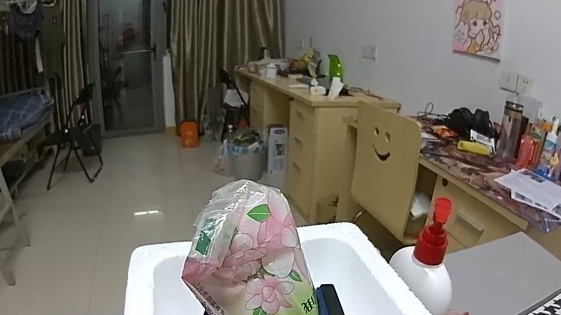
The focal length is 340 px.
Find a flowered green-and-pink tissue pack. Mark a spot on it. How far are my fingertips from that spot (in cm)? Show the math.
Where the fingertips would meet: pixel (271, 294), depth ≈ 13.1 cm
Flowered green-and-pink tissue pack: pixel (246, 271), depth ≈ 10.1 cm
Ahead = object depth - fingertip depth = 10.1 - 13.1 = -3.0 cm
Right of the fingertips ≈ -0.7 cm
Down from the fingertips ≈ -1.5 cm
Total distance = √(ahead² + right² + down²) = √((-3.0)² + (-0.7)² + (-1.5)²) = 3.4 cm
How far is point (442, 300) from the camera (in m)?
0.251
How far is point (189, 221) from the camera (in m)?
2.038
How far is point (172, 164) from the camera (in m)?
2.823
